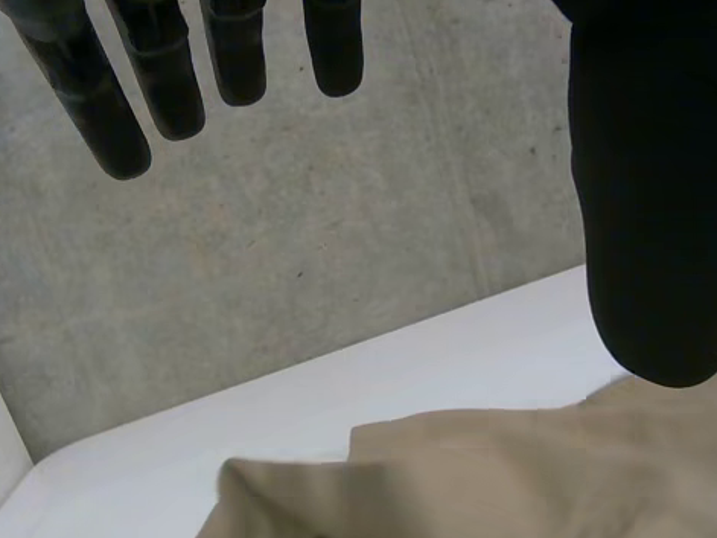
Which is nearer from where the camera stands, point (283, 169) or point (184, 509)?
point (184, 509)

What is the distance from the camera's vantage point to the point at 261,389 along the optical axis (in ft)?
2.18

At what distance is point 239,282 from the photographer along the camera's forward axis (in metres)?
0.68

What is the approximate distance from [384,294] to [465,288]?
0.328ft

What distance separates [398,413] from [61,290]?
0.40 meters

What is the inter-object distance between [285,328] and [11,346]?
305 mm

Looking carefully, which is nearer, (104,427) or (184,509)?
(184,509)

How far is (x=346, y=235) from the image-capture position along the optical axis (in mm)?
697

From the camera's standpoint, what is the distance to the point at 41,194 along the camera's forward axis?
0.63 metres

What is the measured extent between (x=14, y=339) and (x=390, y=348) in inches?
16.48

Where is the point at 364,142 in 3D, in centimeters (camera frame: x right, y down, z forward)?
(0.7, -14.4, 68.5)

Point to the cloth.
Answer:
[541,523]

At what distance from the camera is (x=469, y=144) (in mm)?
706

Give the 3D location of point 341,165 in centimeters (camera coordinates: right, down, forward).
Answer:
(-1.9, -11.8, 68.4)

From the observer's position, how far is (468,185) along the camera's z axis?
71.3cm

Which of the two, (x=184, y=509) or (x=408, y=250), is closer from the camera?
(x=184, y=509)

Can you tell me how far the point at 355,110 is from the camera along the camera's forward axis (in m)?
0.68

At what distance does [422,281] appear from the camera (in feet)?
2.37
